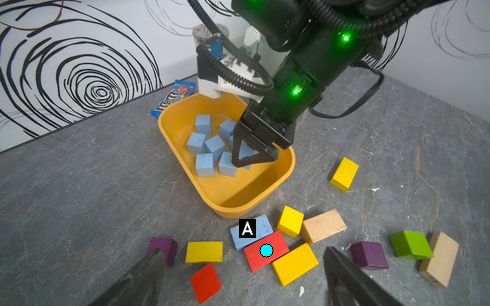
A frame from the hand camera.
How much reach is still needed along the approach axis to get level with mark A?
approximately 9.8 centimetres
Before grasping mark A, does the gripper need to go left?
no
